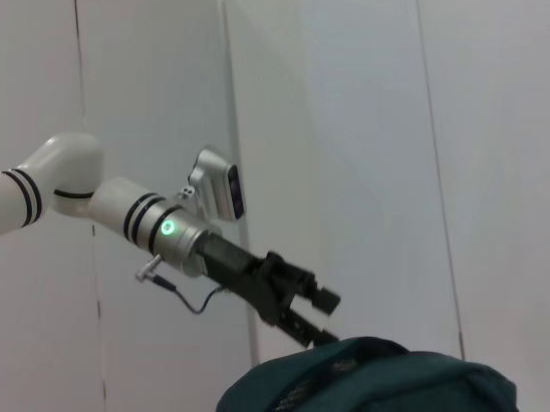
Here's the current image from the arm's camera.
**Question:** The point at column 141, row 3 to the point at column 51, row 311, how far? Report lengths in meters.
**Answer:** Just about 0.808 m.

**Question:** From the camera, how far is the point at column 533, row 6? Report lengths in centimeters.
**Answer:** Close to 64.4 cm.

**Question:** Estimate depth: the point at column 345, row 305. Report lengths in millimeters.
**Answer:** I'd say 1059 mm.

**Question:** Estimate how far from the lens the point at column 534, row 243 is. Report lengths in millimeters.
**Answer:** Maybe 670 mm.

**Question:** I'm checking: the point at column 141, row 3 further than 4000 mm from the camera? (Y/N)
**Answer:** N

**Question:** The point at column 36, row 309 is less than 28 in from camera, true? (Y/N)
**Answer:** N

